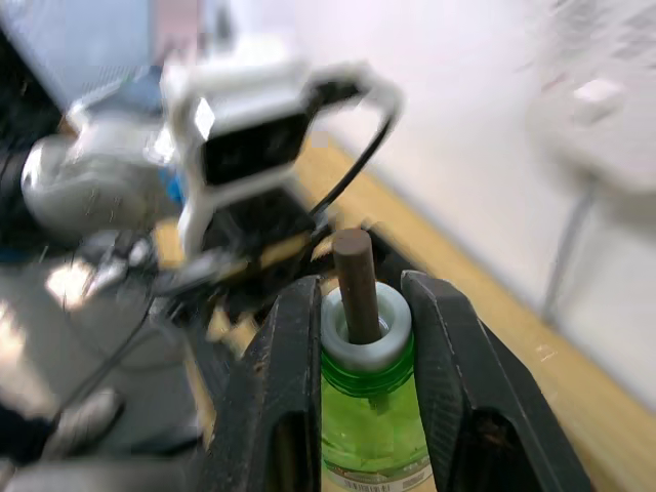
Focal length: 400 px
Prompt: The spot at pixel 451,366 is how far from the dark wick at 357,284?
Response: 24 millimeters

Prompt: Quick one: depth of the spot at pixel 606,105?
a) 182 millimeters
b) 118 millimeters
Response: a)

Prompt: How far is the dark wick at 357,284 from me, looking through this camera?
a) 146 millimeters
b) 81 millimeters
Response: b)

